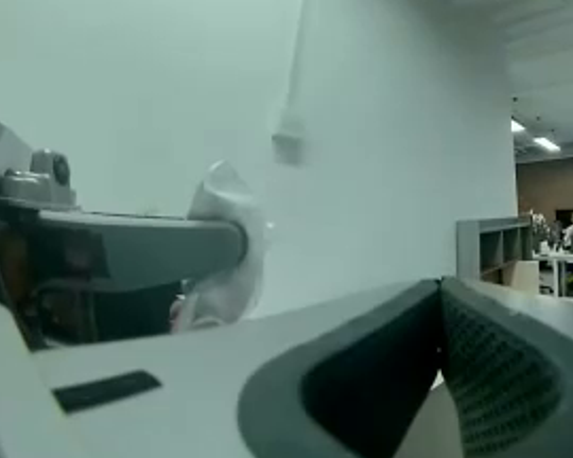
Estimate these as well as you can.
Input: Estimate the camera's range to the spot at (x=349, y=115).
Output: 1.11 meters.
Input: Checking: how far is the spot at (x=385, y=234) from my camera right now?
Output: 1.24 meters.
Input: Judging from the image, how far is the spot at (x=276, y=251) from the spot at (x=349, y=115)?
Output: 0.53 meters.
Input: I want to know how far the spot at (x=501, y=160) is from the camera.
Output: 1.84 meters.
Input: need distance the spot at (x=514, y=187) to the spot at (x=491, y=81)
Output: 0.85 meters.
